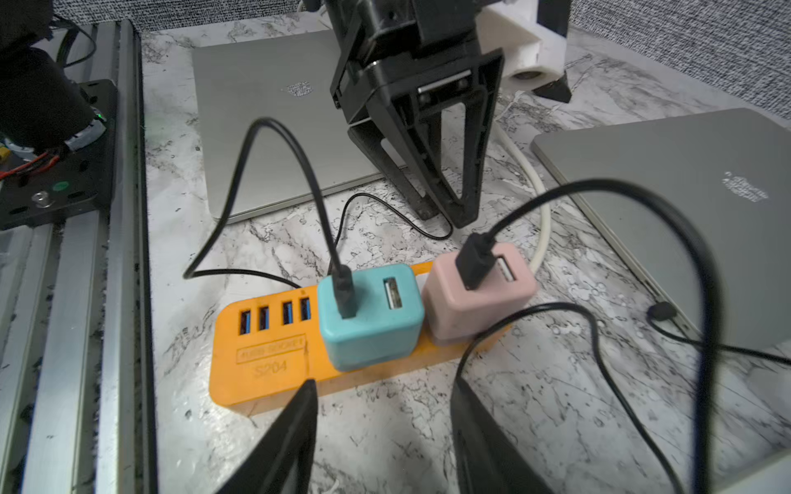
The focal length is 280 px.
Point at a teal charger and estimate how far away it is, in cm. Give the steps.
Position in the image: (369, 338)
Edge pixels: (319, 328), (422, 302)
Size in pixels = sqrt((422 - 319)^2 + (328 - 302)^2) = 106 px
Real size ≈ 4.0 cm
Distance from the camera = focal length * real size / size in pixels = 280 * 4.0 / 106 = 10.6 cm
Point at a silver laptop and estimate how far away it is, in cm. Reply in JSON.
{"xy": [712, 160], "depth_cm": 28.0}
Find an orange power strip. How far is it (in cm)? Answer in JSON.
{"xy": [270, 352], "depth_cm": 13.8}
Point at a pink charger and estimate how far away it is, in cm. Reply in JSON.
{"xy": [462, 311], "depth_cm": 11.0}
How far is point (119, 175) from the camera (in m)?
0.247
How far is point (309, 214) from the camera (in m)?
0.232
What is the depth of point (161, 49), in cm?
39.6
